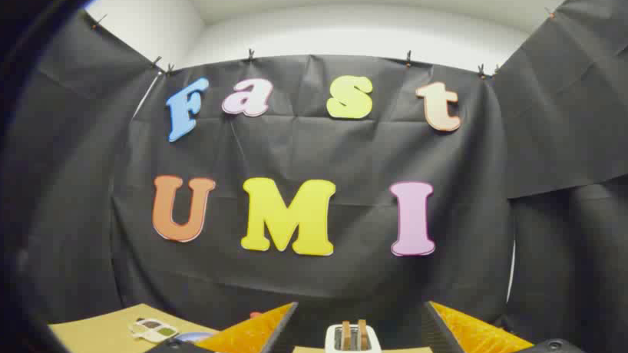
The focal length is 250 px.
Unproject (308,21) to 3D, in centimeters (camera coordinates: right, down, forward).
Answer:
(-10.5, -109.6, 122.9)

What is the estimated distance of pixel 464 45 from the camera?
101.6cm

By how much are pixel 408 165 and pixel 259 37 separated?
3.952 feet

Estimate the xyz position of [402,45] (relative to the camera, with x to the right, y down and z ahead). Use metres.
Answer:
(0.412, -0.804, 1.064)

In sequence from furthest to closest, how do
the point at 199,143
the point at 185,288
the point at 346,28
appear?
the point at 346,28 → the point at 199,143 → the point at 185,288

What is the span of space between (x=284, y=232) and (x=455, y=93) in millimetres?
981

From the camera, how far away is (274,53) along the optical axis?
1.152 m

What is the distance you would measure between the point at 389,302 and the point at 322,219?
0.419 metres

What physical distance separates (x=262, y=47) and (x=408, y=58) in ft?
2.551

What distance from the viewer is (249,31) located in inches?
50.49

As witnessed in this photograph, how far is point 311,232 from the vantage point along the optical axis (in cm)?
84.3

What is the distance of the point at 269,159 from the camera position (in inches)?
36.89

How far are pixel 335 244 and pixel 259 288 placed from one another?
0.341 m

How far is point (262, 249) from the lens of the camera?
84.0 centimetres

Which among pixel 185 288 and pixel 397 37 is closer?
pixel 185 288

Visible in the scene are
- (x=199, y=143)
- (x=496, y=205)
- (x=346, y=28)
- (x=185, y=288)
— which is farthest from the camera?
(x=346, y=28)

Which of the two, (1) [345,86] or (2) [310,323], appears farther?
(1) [345,86]

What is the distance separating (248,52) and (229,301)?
1.374 metres

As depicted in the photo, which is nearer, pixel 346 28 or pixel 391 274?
pixel 391 274

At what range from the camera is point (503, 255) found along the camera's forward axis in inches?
25.33

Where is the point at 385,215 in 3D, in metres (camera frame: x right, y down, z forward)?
(0.246, 0.154, 0.821)

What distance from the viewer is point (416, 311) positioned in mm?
701

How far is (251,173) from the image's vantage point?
3.048 ft
